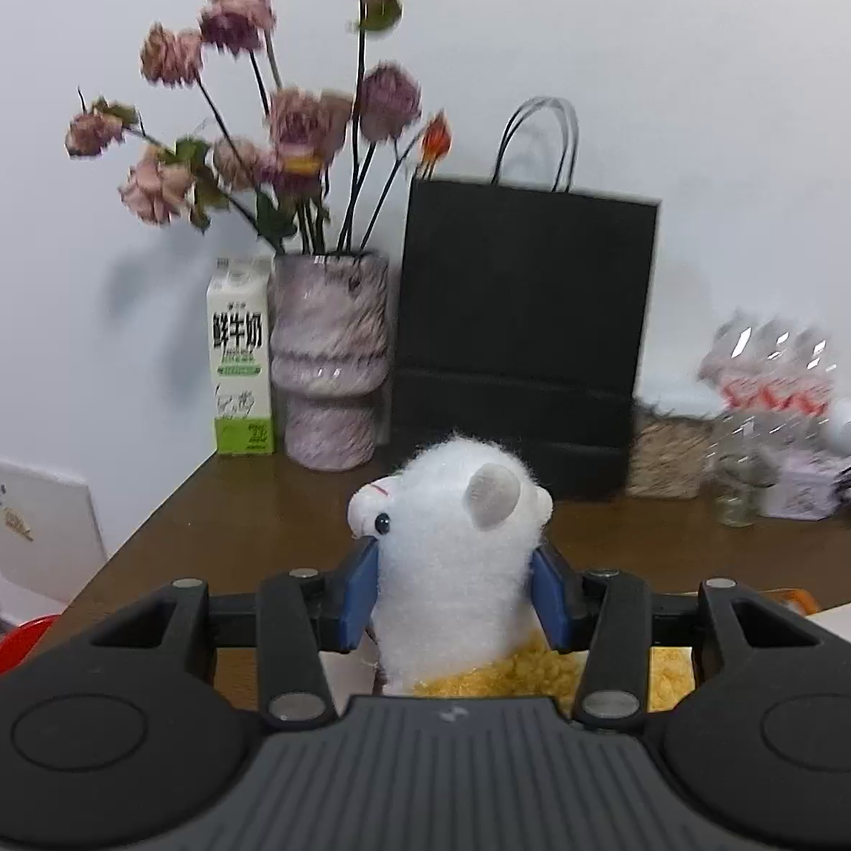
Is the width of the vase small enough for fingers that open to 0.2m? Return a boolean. True
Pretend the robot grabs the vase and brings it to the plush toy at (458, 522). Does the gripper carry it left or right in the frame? Right.
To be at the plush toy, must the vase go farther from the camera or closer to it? Closer.
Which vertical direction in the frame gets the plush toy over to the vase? Up.
